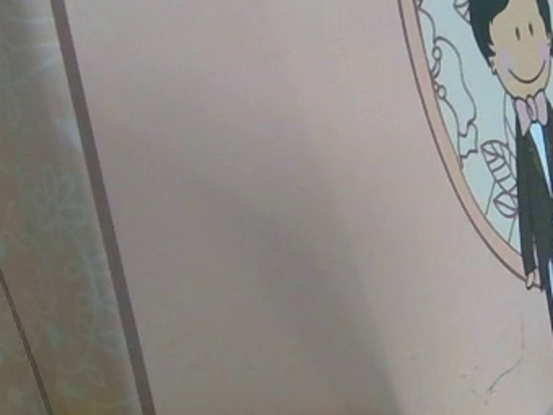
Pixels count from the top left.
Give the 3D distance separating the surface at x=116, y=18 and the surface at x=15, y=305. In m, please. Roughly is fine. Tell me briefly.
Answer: Around 0.04 m.
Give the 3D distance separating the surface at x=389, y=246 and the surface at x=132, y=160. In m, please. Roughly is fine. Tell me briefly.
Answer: Around 0.04 m.
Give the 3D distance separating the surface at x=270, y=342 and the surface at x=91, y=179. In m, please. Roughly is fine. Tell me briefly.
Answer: Around 0.03 m.
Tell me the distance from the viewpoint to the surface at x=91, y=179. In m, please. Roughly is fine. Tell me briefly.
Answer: 0.06 m from the camera.
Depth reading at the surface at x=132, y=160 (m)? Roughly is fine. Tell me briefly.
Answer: About 0.07 m.
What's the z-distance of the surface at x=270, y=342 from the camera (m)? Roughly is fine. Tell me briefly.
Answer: Approximately 0.08 m.
